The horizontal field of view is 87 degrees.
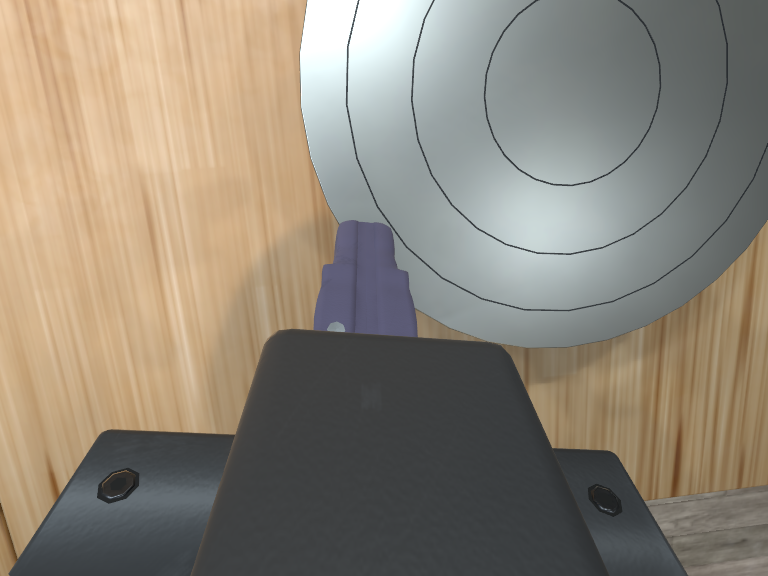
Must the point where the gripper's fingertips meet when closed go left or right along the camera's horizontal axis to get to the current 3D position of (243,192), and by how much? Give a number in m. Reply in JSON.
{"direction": "left", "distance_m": 0.106}

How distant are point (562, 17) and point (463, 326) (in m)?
0.18

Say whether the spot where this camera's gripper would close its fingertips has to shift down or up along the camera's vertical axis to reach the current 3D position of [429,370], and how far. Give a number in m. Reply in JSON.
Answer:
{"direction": "down", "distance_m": 0.029}

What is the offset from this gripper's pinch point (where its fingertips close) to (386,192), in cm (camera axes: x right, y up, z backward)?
(1.0, 3.4, -6.1)

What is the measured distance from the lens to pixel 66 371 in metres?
0.35

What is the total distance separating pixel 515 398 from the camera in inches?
1.75

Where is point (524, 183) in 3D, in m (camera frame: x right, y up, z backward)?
(0.080, 0.060, -0.234)

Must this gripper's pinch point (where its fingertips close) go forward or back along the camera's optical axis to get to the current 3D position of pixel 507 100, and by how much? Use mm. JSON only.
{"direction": "forward", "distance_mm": 56}

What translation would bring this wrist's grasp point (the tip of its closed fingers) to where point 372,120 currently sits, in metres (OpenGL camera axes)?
(0.002, 0.071, -0.053)

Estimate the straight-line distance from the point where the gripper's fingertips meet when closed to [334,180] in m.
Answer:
0.07

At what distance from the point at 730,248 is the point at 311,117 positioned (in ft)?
0.86

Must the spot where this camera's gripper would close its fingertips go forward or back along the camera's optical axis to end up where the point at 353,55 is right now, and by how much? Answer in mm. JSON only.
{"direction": "forward", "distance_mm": 45}

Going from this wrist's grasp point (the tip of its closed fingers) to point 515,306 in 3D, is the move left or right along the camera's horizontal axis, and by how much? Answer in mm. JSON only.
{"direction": "right", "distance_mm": 88}

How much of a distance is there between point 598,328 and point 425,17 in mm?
205

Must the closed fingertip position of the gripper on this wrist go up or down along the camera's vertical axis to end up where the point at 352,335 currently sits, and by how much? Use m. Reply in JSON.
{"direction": "down", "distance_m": 0.025}

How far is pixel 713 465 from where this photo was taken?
425 mm

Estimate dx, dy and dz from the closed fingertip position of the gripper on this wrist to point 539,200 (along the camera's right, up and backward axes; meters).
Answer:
(0.098, 0.031, -0.069)

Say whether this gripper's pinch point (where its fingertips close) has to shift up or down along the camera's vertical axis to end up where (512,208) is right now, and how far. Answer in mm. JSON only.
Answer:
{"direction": "up", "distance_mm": 26}

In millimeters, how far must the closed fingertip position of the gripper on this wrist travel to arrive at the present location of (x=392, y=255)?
29

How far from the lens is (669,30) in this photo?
0.22m
